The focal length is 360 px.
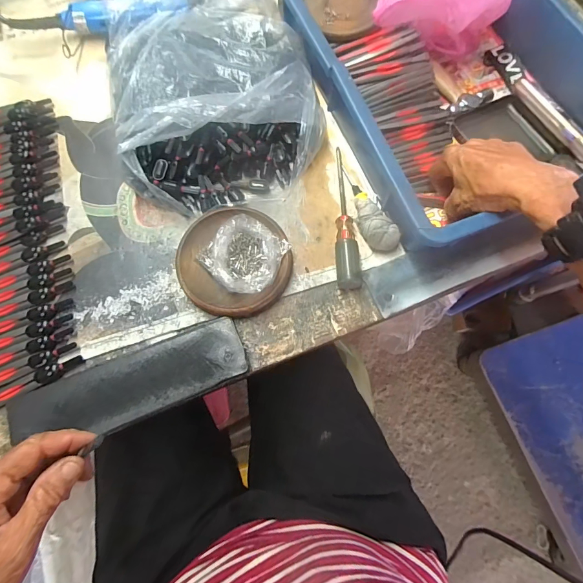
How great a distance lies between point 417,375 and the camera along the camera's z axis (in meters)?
1.00

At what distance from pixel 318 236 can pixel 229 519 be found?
0.31 metres

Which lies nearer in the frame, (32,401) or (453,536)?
(32,401)

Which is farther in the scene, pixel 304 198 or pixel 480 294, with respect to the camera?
pixel 480 294

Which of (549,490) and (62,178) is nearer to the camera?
(62,178)

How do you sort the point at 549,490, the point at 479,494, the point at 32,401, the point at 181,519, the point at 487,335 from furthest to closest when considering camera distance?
1. the point at 487,335
2. the point at 479,494
3. the point at 549,490
4. the point at 181,519
5. the point at 32,401

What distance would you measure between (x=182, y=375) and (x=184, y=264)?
0.11 meters

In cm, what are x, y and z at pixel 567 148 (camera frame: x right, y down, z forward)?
(30.3, -15.9, 39.6)

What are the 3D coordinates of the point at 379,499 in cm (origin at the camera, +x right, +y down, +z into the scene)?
(8.9, 21.0, 39.6)

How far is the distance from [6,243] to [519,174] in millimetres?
485

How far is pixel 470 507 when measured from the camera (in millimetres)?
924

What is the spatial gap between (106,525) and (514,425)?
83.8 centimetres

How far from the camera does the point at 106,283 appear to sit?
36.8 centimetres

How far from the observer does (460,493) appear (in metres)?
0.93

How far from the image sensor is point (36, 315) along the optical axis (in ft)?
1.14

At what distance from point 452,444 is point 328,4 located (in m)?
0.97

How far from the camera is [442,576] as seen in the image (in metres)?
0.41

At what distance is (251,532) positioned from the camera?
37.7cm

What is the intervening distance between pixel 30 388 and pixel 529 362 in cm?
100.0

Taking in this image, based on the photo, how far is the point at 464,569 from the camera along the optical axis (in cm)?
89.0

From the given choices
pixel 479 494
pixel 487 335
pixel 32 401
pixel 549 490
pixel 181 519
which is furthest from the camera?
pixel 487 335

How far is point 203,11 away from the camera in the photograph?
426 mm

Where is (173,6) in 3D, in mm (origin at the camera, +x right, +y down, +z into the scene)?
(-152, -369, 422)
